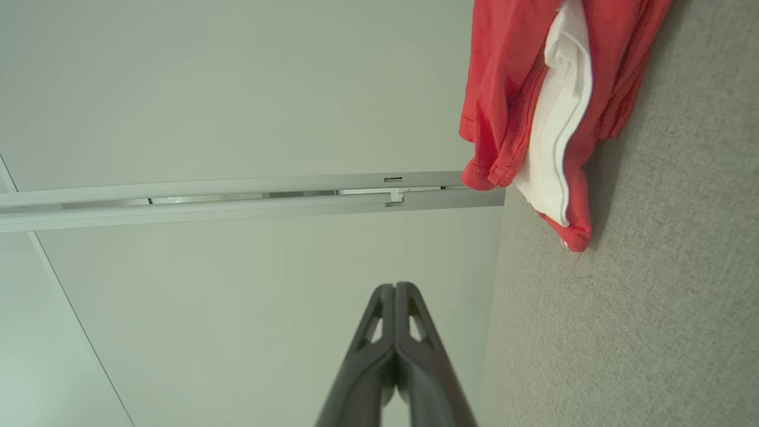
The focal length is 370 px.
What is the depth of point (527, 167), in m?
0.22
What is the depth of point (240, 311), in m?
0.66
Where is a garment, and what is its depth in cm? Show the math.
Position in the image: (562, 96)
Edge pixels: (536, 103), (583, 112)
Size in the image = sqrt((583 - 536)**2 + (112 - 103)**2) = 48 px
Real size ~ 2.5 cm
Distance from the camera = focal length * real size / size in the image = 370 * 2.5 / 48 = 19.3 cm
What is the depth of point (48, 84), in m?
0.49
